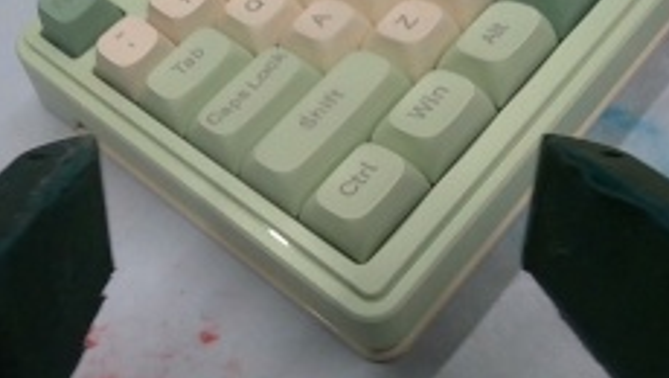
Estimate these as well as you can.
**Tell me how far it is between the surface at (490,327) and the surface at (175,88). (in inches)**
3.6

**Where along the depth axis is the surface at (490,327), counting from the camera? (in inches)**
5.4

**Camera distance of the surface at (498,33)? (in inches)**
5.6

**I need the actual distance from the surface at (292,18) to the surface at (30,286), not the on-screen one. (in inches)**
4.2

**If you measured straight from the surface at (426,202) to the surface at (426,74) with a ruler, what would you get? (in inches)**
1.3

